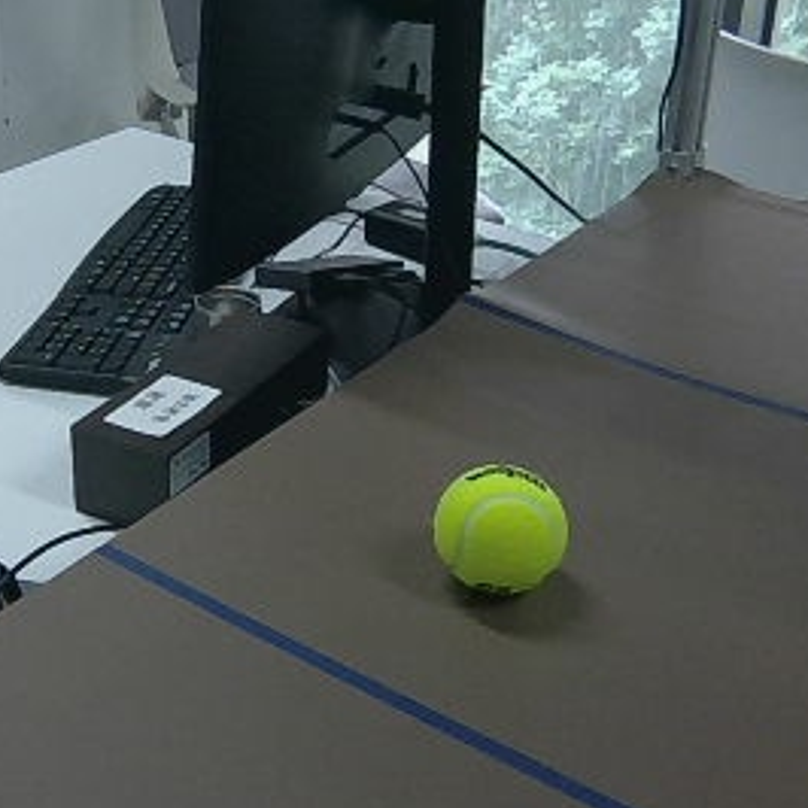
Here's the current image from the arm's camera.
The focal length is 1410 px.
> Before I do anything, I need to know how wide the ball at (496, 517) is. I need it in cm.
6.7 cm.
